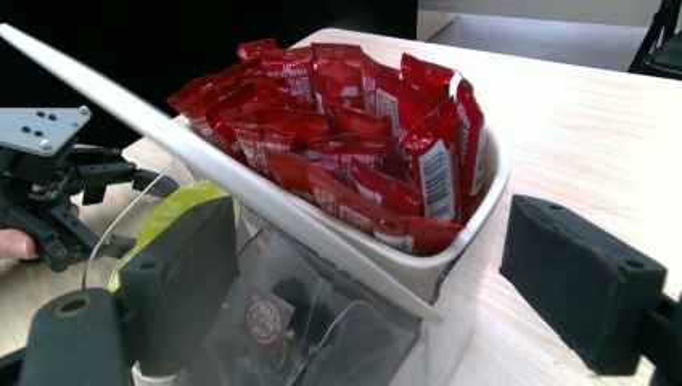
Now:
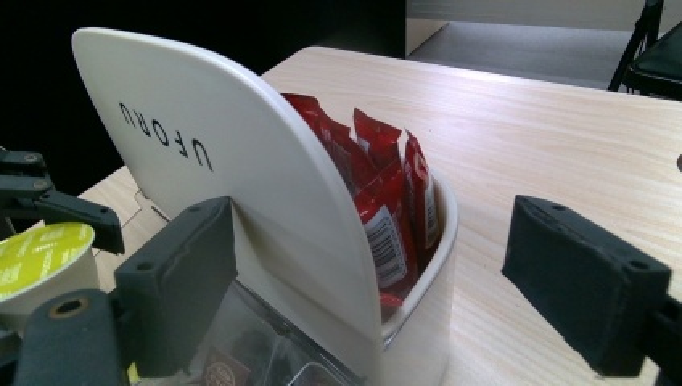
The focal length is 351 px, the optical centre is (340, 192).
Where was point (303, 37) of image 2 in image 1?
[314, 22]
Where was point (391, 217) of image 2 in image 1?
[446, 153]
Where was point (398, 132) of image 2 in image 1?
[451, 73]
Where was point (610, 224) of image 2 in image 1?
[635, 200]
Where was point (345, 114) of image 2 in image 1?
hidden
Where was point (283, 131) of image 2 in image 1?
moved
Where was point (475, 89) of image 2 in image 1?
[495, 70]
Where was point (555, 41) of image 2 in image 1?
[567, 36]
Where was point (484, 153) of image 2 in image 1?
[506, 131]
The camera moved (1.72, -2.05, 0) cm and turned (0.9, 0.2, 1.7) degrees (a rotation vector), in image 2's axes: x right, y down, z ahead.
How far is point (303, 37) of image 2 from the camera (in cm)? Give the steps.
Match in image 1: (314, 22)
Lens distortion: small
Corrected for the turn = (314, 22) rotated by (-0.9, -0.2, -1.7) degrees = (308, 30)
Parallax in y = 30 - 37 = -7 px, too small to triangulate
Estimated depth ≈ 104.2 cm
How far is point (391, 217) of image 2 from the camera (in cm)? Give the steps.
Match in image 1: (446, 153)
Lens distortion: small
Corrected for the turn = (446, 153) rotated by (-0.9, -0.2, -1.7) degrees = (443, 156)
Parallax in y = 156 - 217 = -61 px
Pixels from centre = 156 - 192 = -36 px
Depth = (focal length · move down - pixels from centre · move ahead) / parallax = (351 · (-2.05) - (-36) · 0) / (-61) = (-719.55 - 0) / (-61) = -719.55 / (-61) = 11.8 cm
